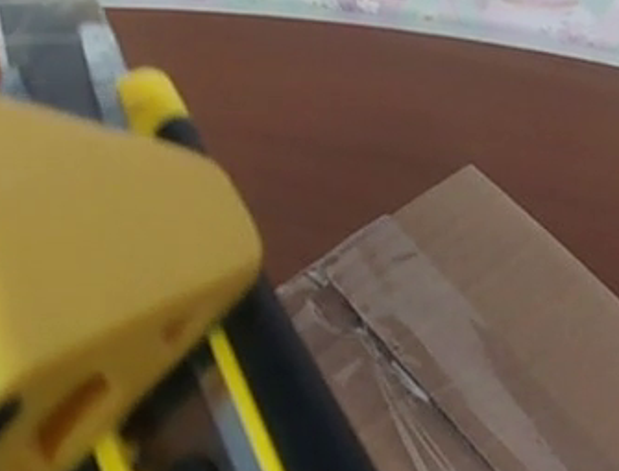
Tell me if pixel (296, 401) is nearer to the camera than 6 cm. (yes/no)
No
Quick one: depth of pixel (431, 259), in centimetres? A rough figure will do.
24 cm
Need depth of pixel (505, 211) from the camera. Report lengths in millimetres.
252 mm
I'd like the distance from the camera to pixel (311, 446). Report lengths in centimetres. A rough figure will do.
8 cm
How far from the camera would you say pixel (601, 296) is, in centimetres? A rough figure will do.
23 cm
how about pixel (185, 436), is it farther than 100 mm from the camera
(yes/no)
No
